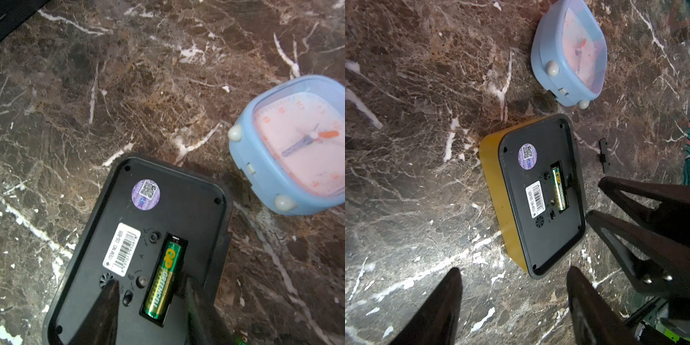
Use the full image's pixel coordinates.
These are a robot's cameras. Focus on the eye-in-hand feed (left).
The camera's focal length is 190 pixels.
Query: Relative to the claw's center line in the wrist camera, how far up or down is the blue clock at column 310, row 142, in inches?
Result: To line the gripper up with the blue clock at column 310, row 142 in its own frame, it must move 1.8 inches up.
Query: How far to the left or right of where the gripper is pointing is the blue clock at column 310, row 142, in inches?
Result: The lateral move that lines the hand up with the blue clock at column 310, row 142 is 4.6 inches right.
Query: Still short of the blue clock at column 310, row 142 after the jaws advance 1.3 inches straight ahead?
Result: Yes.
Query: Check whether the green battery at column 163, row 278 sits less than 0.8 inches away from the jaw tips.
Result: No.
